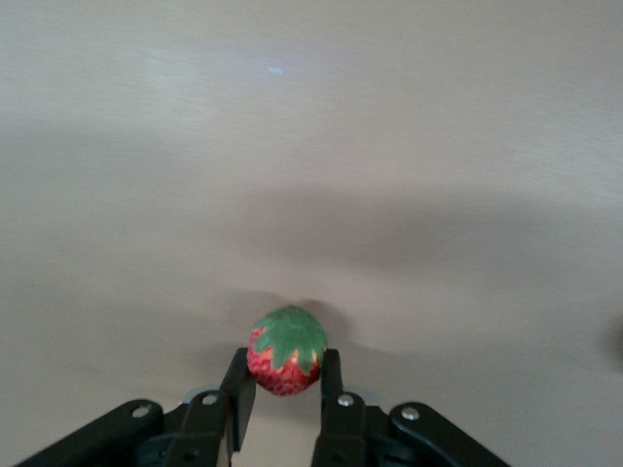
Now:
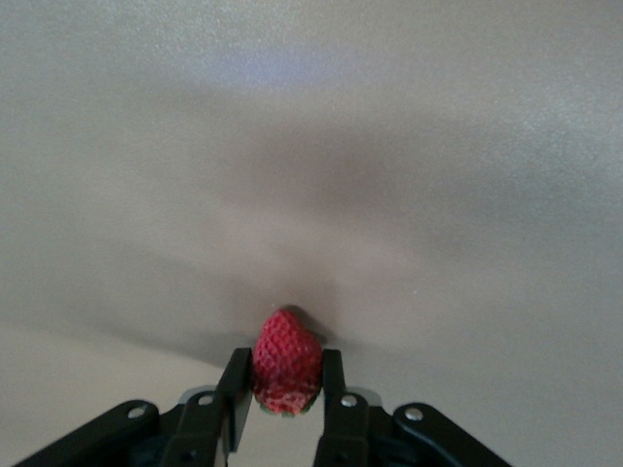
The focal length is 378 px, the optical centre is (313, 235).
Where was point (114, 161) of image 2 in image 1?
[495, 173]
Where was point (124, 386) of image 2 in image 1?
[470, 412]
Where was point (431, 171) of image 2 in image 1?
out of view
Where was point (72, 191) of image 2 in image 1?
[450, 208]
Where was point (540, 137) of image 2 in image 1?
out of view
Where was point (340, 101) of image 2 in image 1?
out of view
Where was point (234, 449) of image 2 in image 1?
on the gripper
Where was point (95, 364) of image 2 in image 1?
[443, 390]
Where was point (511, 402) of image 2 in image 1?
out of view
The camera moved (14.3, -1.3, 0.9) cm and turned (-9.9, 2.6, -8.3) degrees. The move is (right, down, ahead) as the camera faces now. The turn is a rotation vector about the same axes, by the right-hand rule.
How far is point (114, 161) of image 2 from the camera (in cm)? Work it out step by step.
Same point in image 1: (495, 173)
Lens distortion: small
With the camera's turn undone = (495, 173) rotated by (9.9, -2.6, 8.3) degrees = (493, 132)
Disparity in x = 493 - 114 = 379 px
Pixels from centre = 493 - 313 = 180 px
Depth = (focal length * move right - pixels from centre * move ahead) / disparity = (378 * 14.3 - 180 * 0.9) / 379 = (5405.4 - 162) / 379 = 5243.4 / 379 = 13.8 cm
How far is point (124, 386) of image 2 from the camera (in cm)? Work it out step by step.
Same point in image 1: (470, 412)
Lens distortion: small
With the camera's turn undone = (470, 412) rotated by (9.9, -2.6, 8.3) degrees = (420, 353)
Disparity in x = 420 - 124 = 296 px
Pixels from centre = 420 - 313 = 107 px
Depth = (focal length * move right - pixels from centre * move ahead) / disparity = (378 * 14.3 - 107 * 0.9) / 296 = (5405.4 - 96.3) / 296 = 5309.1 / 296 = 17.9 cm
